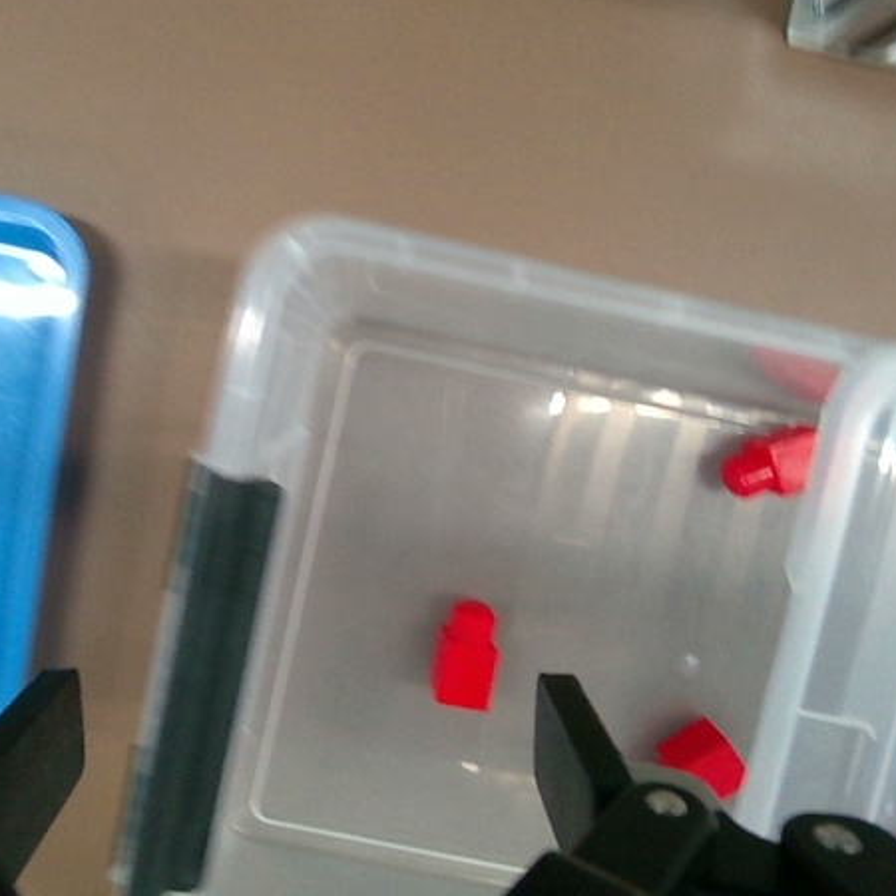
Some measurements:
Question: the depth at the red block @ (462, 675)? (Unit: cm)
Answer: 43.6 cm

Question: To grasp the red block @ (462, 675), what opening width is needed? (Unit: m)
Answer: 0.035 m

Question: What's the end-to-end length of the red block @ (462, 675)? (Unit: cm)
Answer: 6.0 cm

